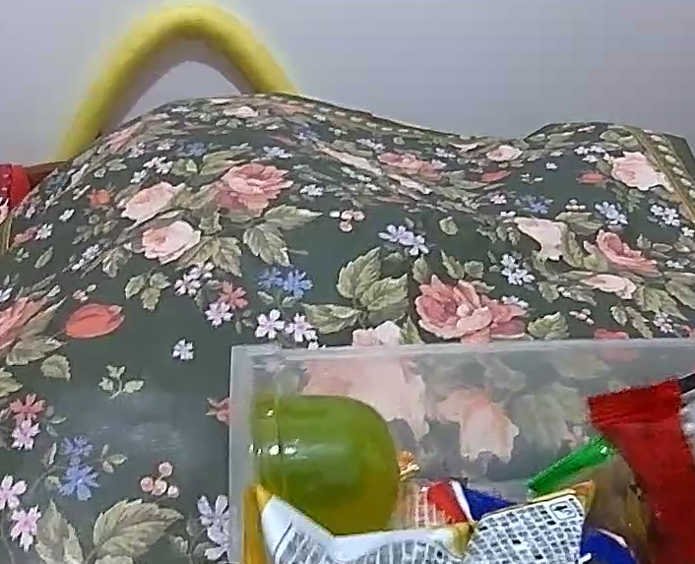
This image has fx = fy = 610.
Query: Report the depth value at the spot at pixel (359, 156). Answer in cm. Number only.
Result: 51.3
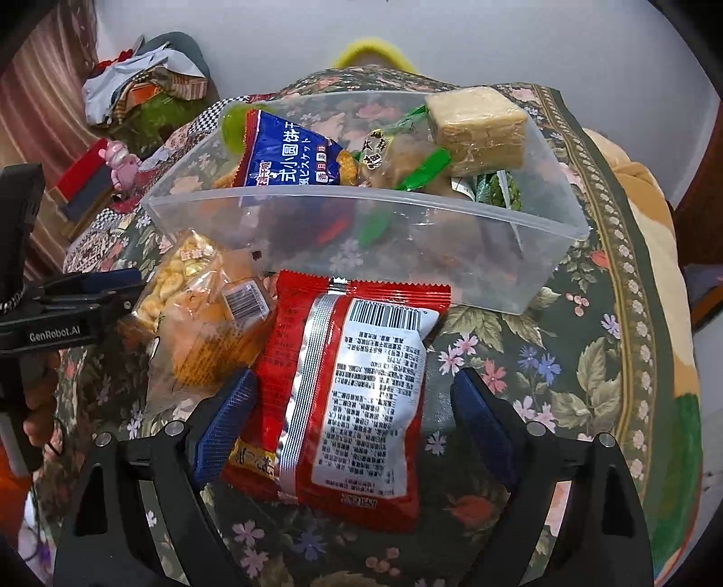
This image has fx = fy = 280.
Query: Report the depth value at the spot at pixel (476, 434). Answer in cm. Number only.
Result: 8.1
